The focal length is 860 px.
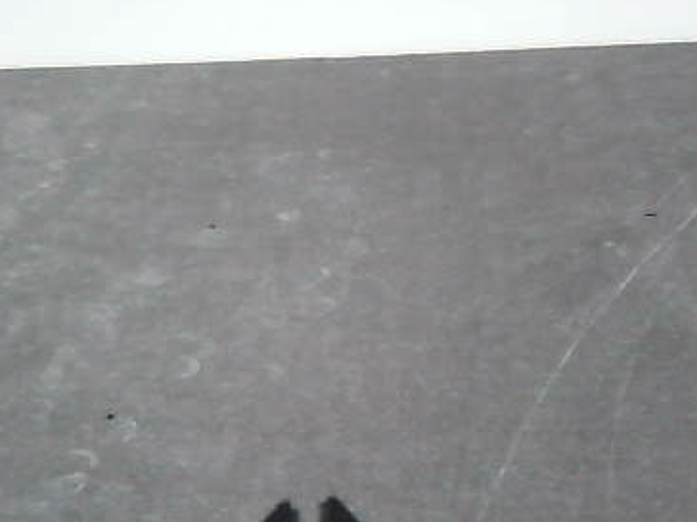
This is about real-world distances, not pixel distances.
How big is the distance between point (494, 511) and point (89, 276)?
23.5cm

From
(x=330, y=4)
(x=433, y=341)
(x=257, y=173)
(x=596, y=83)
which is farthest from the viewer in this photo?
(x=330, y=4)

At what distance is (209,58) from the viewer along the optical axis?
0.712 metres

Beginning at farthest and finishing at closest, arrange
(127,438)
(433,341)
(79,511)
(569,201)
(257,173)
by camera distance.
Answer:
(257,173) > (569,201) > (433,341) > (127,438) > (79,511)

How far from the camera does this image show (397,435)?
0.311 m

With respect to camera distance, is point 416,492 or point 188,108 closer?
point 416,492

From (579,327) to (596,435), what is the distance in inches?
2.70

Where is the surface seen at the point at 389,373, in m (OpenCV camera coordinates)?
(0.016, 0.045, 0.343)

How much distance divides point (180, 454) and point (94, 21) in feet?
1.621

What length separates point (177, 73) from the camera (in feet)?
2.261

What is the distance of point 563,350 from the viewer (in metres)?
0.354

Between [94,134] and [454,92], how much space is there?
253 millimetres

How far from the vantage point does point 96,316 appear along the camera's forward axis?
1.264ft

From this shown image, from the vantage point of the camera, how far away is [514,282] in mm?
403

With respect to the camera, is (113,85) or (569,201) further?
(113,85)

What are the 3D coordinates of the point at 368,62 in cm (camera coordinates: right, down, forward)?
(1.5, -15.6, 69.5)

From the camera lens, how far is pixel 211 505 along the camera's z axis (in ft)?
0.924

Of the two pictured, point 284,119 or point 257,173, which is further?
point 284,119

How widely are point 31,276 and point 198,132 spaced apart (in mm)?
194

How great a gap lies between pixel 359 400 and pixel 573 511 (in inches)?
3.53

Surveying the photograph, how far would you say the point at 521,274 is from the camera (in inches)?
16.05

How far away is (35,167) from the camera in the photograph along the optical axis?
0.536 metres

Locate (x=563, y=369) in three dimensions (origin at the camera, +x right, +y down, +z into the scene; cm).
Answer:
(8.5, 4.3, 34.3)
